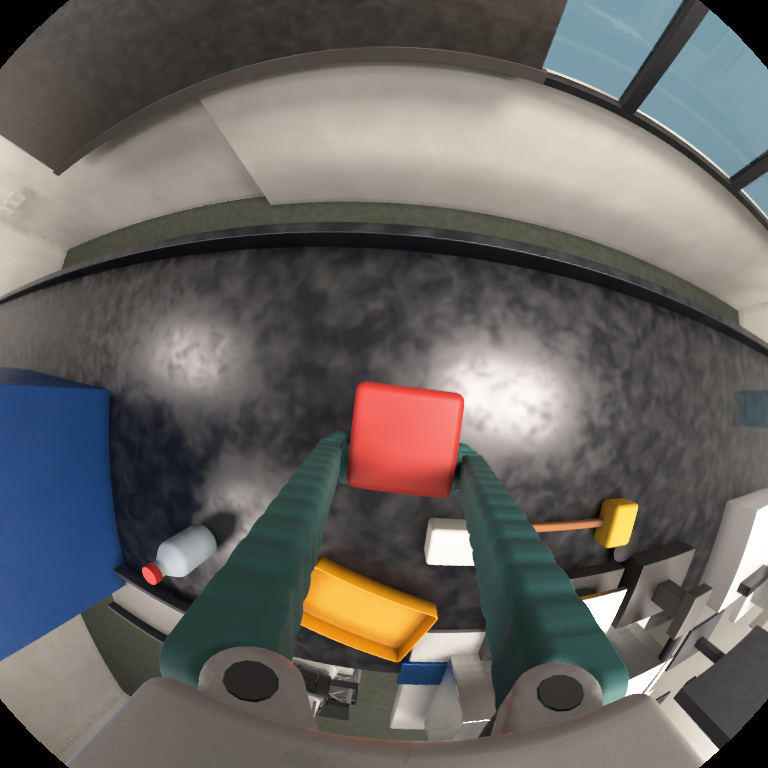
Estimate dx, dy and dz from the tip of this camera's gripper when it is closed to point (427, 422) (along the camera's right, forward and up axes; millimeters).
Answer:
(18, -59, 48)

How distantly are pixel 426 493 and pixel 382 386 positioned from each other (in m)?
0.095

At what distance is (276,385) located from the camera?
441 millimetres

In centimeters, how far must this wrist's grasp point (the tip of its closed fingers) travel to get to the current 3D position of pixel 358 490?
16.7

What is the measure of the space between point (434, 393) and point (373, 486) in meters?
0.090

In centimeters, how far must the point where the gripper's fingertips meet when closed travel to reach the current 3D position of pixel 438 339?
21.0

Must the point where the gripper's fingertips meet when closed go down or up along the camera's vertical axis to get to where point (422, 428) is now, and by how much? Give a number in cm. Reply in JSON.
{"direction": "up", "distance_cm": 4.3}

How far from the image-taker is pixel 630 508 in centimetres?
35.2

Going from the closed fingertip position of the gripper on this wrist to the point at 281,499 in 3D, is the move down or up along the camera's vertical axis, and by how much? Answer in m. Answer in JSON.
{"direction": "up", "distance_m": 0.026}

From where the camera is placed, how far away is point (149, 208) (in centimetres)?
136.4

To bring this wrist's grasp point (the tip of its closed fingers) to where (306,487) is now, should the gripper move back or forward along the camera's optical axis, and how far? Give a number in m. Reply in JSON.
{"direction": "back", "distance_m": 0.149}

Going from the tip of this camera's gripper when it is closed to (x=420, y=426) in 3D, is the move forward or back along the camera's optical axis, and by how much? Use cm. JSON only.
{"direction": "back", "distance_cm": 5.9}

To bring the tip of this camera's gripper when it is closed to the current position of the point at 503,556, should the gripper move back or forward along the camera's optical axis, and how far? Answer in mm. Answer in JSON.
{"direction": "back", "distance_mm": 203}

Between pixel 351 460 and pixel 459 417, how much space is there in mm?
94

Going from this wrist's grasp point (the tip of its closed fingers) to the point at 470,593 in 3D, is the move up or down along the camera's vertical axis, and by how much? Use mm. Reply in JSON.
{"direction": "down", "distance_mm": 279}

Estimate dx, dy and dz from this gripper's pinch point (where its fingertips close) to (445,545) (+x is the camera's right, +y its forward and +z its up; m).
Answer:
(0.069, 0.076, -0.146)

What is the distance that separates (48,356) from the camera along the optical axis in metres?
0.490

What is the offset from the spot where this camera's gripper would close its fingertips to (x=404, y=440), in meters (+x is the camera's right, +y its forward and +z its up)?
(0.000, -0.058, 0.033)

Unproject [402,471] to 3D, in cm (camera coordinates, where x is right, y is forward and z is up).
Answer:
(1.5, 23.3, -7.0)

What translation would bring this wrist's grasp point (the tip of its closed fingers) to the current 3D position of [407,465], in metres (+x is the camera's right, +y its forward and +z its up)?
(0.003, -0.059, 0.013)
